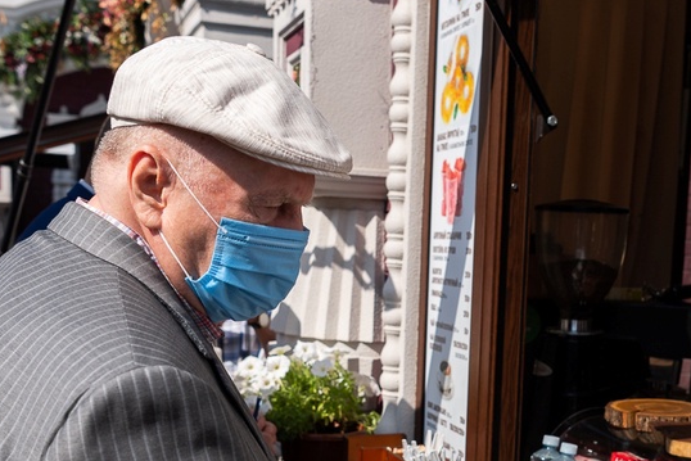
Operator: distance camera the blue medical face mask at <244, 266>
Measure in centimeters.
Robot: 128.4cm
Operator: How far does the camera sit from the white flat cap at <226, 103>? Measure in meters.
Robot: 1.203m
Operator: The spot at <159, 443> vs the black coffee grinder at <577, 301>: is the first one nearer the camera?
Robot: Yes
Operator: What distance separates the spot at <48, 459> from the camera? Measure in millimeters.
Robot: 1007mm
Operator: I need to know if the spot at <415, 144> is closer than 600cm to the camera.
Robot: Yes
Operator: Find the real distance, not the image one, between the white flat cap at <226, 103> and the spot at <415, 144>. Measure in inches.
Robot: 56.9in
